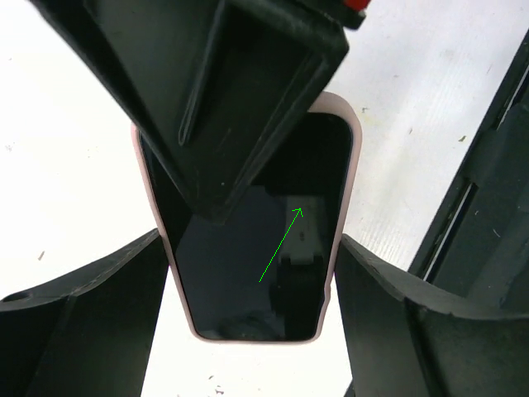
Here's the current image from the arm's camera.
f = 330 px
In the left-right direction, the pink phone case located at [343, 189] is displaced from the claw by 0.035 meters to the right.
